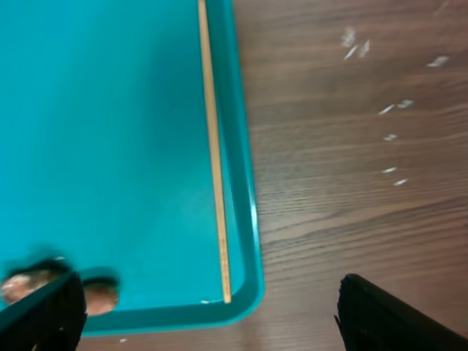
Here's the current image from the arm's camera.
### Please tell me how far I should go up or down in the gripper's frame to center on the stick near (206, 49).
up 0.061 m

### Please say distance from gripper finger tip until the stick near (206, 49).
0.145 m

